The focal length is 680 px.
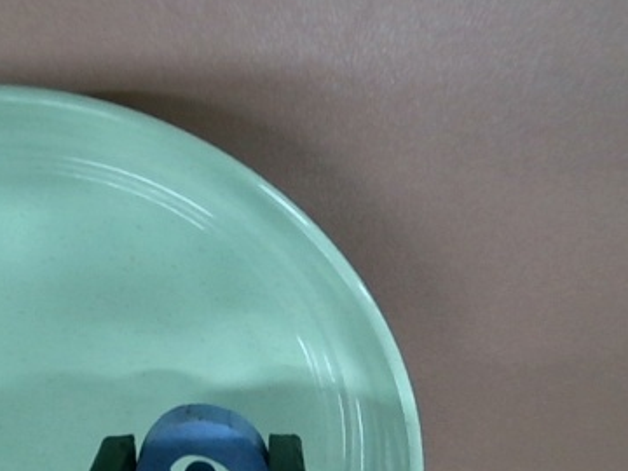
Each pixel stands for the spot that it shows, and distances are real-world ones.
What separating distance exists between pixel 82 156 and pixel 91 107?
23 mm

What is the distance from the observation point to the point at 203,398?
0.587 feet

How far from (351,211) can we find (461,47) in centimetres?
4.8

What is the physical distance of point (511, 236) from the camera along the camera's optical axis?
181 millimetres

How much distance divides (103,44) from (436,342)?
0.378 ft

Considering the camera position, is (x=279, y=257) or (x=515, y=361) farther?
(x=515, y=361)

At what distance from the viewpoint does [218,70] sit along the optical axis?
0.533 ft

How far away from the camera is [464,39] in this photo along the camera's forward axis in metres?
0.168

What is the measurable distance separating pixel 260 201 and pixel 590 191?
0.088 m

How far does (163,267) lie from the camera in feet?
0.555

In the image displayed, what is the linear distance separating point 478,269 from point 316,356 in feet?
0.158

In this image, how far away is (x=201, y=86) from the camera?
0.163m

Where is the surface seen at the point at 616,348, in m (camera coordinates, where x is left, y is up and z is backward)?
(-0.081, -0.030, -0.192)

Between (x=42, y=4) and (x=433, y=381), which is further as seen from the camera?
(x=433, y=381)

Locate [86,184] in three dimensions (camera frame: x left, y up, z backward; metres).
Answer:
(0.056, 0.013, -0.161)

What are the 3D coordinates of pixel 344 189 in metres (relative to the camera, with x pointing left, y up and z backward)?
(-0.007, 0.012, -0.173)

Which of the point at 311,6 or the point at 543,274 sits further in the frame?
the point at 543,274

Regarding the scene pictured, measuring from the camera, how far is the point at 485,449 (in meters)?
0.195

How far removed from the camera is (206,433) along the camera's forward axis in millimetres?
146

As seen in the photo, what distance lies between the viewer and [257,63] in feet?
0.536

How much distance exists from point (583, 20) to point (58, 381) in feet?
0.529
